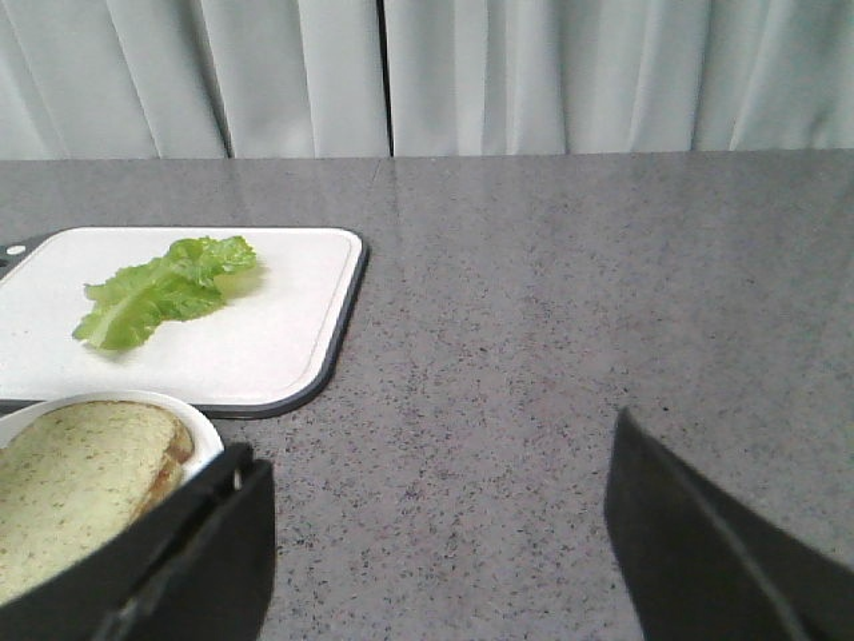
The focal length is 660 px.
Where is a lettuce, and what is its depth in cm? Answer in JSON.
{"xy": [174, 287], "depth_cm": 51.9}
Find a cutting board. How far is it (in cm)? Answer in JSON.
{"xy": [254, 359], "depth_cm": 46.2}
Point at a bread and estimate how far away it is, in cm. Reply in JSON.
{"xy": [90, 466], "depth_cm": 36.1}
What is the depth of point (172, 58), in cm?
71.8
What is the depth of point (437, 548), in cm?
34.0
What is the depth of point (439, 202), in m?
0.66
